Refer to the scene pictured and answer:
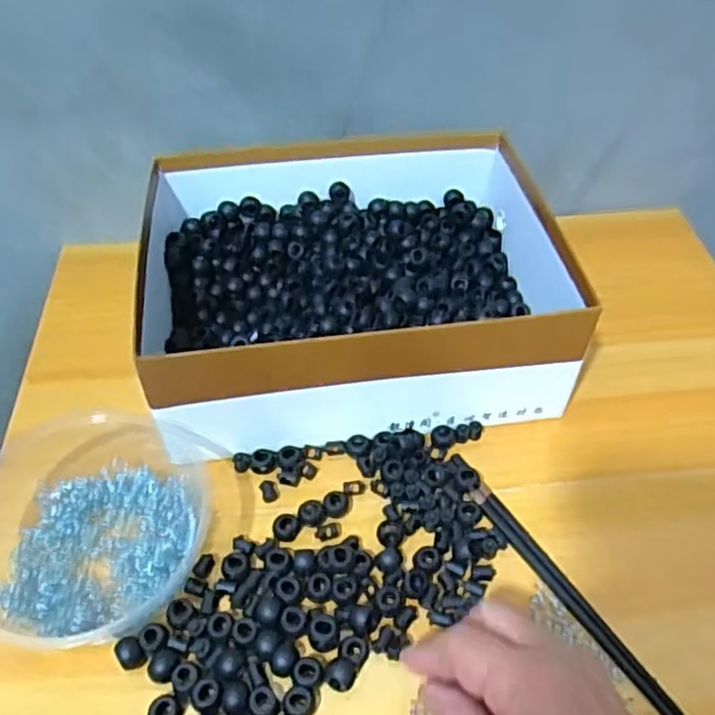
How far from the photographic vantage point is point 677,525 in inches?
17.47

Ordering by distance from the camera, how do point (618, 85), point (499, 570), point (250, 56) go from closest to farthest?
point (499, 570), point (250, 56), point (618, 85)

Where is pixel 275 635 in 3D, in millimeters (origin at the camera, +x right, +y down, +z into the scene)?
(-46, 157, 382)

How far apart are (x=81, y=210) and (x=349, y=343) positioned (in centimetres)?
34.7

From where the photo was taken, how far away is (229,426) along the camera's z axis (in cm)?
46.0

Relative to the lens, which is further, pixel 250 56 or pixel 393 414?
pixel 250 56

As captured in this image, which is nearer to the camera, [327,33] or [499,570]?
[499,570]

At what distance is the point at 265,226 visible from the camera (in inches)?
22.41

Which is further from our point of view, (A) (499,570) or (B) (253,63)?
(B) (253,63)

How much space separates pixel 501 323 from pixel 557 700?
0.226 m

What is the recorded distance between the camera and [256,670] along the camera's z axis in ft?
1.229

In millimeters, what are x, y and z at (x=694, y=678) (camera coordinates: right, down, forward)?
(188, 179, 379)

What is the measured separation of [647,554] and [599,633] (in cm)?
6.9

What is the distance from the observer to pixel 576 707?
0.268 meters

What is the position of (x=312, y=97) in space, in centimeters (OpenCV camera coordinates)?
(-3.7, -21.4, 55.7)

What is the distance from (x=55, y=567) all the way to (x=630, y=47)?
591mm

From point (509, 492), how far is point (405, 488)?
0.238 feet

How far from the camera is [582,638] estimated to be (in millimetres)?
391

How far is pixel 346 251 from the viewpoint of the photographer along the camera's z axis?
56.0cm

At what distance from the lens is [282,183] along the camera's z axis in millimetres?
566

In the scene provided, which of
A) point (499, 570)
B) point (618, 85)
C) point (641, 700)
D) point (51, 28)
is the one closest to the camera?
point (641, 700)

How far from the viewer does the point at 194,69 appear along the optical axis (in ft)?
1.728

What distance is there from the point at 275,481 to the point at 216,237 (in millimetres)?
215
